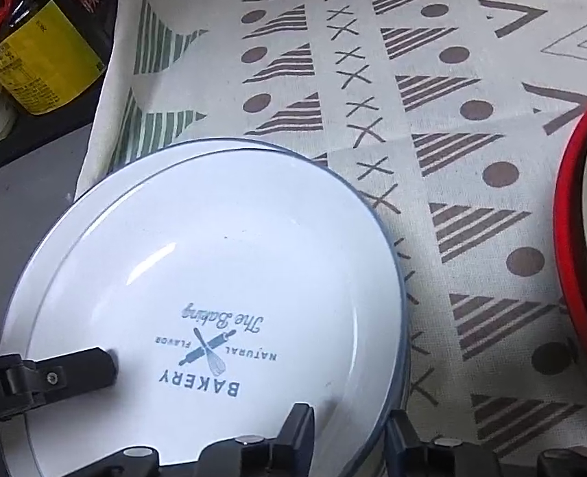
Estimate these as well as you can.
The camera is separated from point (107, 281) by 227mm.
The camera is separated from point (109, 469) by 82mm.
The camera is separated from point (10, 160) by 384mm.
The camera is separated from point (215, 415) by 187mm.
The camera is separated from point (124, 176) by 228mm.
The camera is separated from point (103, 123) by 310mm.
